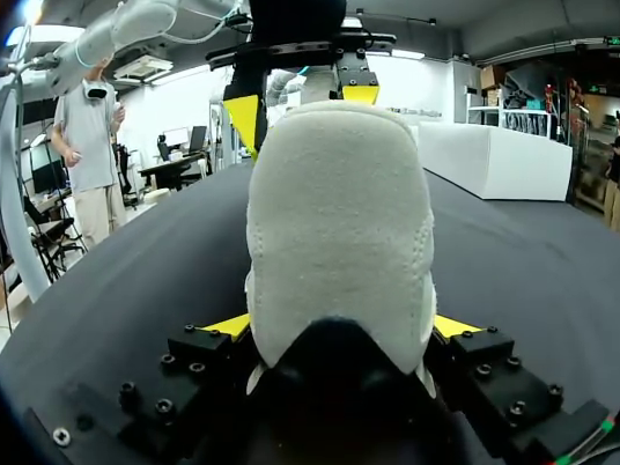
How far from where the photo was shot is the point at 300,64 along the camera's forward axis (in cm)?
14.9

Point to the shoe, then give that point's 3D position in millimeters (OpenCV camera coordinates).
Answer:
(342,208), at (9, -7, 67)

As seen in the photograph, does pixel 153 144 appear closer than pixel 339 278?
No

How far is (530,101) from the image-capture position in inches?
72.94

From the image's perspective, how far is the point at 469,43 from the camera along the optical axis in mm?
2877

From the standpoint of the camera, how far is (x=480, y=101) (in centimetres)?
345.5

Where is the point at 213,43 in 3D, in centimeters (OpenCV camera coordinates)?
(-206.6, -364.7, 343.1)

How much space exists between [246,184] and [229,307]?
422mm

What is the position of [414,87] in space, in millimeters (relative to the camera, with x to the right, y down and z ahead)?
(1924, -2808, 3740)

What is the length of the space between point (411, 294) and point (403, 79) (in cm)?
497.5

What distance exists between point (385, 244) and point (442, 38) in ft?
18.045

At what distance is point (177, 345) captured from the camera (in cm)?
7.0

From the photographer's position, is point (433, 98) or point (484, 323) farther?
point (433, 98)

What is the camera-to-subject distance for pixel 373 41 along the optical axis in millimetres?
131

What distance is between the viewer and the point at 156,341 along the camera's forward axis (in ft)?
0.441

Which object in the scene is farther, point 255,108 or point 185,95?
point 185,95

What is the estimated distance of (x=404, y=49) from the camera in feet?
11.019

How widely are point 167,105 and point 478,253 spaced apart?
5.987 meters
